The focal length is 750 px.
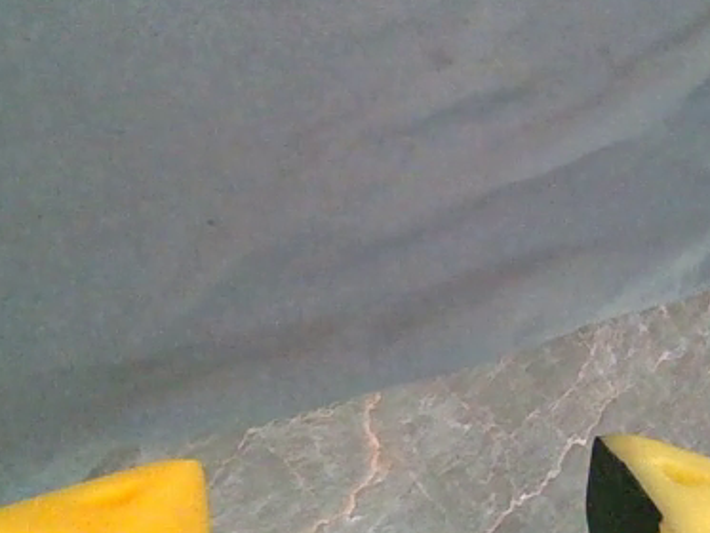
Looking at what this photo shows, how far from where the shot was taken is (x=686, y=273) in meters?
0.340

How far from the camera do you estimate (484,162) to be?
28.9cm

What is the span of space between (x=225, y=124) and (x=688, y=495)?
0.194m

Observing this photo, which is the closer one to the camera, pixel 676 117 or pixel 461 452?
pixel 461 452

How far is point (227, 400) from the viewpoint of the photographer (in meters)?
0.231

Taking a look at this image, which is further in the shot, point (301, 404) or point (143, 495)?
point (301, 404)

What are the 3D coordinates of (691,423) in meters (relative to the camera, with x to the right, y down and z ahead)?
(0.148, 0.069, 0.329)

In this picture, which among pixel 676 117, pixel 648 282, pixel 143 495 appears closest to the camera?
pixel 143 495

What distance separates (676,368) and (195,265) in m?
0.219

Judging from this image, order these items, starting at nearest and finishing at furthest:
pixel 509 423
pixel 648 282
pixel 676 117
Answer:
pixel 509 423, pixel 648 282, pixel 676 117

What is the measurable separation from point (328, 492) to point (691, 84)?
0.873 feet

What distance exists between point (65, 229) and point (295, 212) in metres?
0.071

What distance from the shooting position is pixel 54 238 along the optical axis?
0.698ft

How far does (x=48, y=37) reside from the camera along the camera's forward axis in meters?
0.217

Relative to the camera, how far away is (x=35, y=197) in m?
0.211

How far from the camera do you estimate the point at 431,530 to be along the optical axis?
0.855 ft

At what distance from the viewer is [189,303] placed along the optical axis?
22.9 cm

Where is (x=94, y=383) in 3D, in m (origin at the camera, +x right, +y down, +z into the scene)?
(-0.072, 0.032, 0.214)

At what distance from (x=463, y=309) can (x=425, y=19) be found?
11.2 centimetres

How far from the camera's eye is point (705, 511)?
0.235 ft

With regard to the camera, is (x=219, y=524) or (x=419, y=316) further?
(x=419, y=316)

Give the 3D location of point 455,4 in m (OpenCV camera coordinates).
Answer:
(0.041, -0.105, 0.293)

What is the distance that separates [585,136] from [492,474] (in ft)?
0.484
